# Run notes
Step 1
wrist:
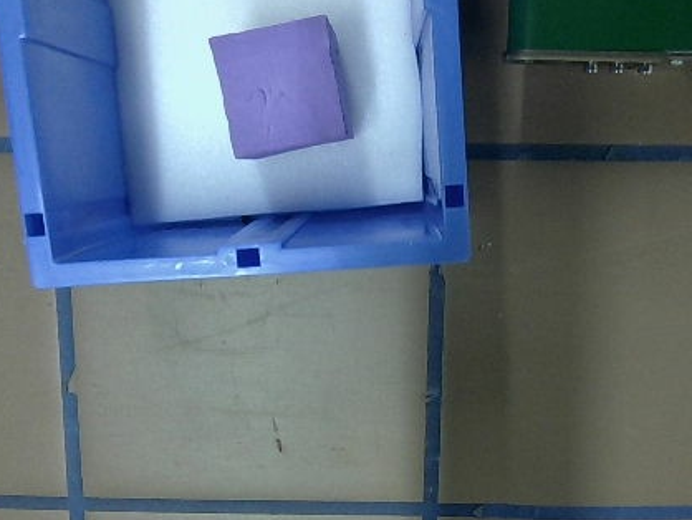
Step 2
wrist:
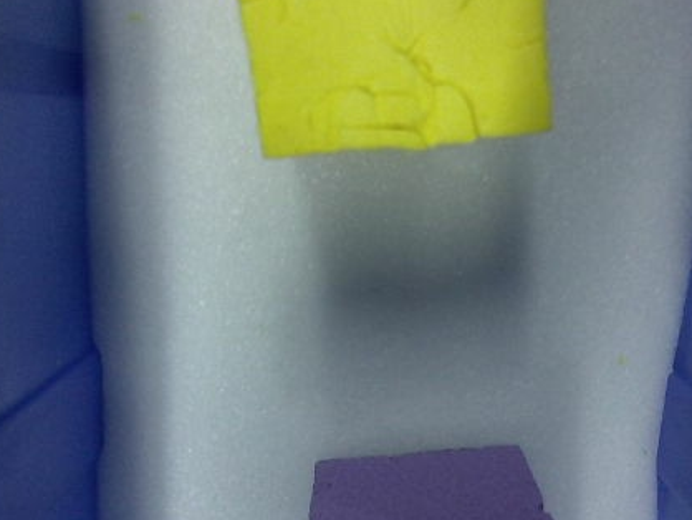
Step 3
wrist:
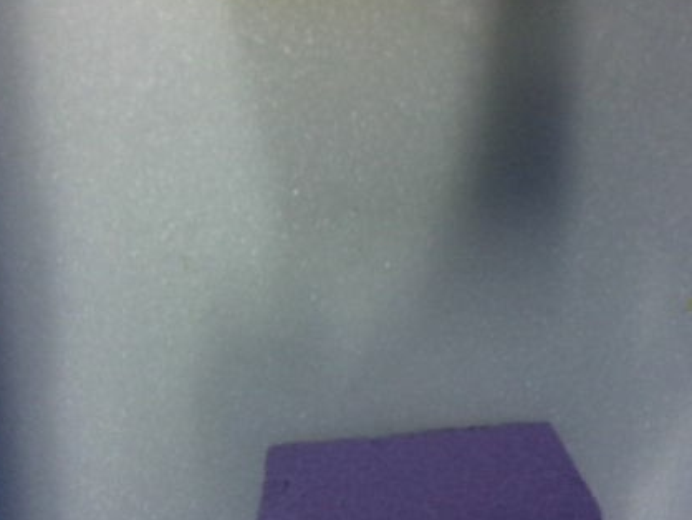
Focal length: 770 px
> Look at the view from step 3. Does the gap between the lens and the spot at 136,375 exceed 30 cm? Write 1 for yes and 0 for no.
0
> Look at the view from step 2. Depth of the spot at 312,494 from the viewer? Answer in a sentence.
From the lens, the spot at 312,494 is about 21.0 cm away.
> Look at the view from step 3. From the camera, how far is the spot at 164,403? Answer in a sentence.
As far as I can tell, the spot at 164,403 is 16.9 cm from the camera.
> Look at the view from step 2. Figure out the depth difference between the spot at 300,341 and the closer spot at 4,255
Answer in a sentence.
The range offset of the spot at 300,341 beyond the spot at 4,255 is 4.4 cm.
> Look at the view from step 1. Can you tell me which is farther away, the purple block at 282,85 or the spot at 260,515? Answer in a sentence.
Between the spot at 260,515 and the purple block at 282,85, the one that lies farther from the camera is the spot at 260,515.
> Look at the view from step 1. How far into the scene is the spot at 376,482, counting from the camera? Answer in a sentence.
The distance from the camera to the spot at 376,482 comes out to 51.2 cm.
